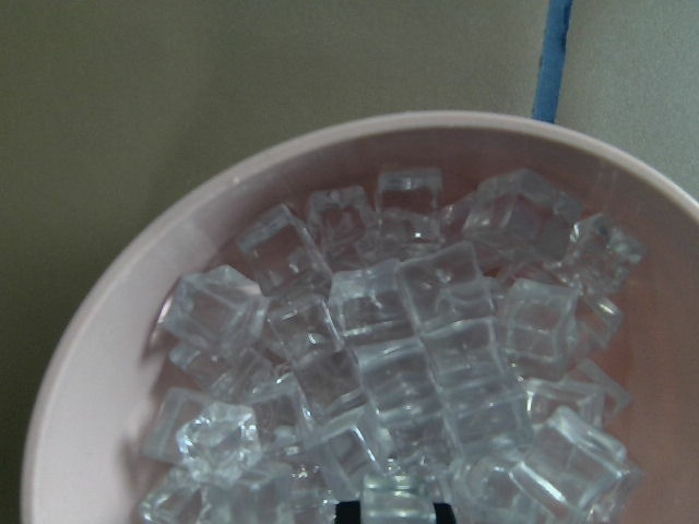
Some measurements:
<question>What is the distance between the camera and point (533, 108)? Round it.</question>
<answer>Close to 21 centimeters.</answer>
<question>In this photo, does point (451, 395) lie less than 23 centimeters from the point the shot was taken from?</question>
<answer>yes</answer>
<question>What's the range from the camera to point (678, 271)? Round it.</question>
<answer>14 centimeters from the camera.</answer>
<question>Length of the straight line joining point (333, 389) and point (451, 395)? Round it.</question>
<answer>Best guess: 4 centimeters.</answer>
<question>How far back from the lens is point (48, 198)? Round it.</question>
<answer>It's roughly 20 centimeters from the lens.</answer>
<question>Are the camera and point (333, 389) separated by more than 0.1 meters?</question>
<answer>yes</answer>
